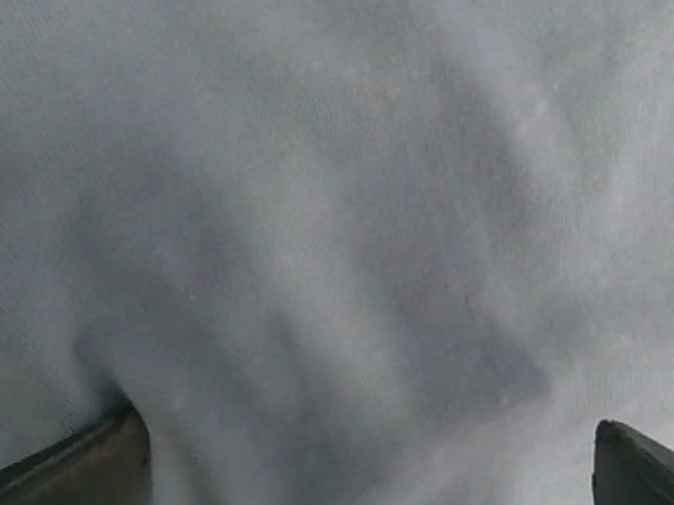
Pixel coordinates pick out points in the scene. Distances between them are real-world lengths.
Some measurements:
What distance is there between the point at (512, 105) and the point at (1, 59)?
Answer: about 87 mm
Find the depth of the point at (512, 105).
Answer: about 150 mm
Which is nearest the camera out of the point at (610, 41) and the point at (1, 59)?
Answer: the point at (1, 59)
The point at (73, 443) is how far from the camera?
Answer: about 125 mm
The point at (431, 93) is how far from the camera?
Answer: about 144 mm
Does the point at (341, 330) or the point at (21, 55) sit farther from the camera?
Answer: the point at (341, 330)
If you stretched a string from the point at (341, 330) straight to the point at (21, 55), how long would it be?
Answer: about 73 mm
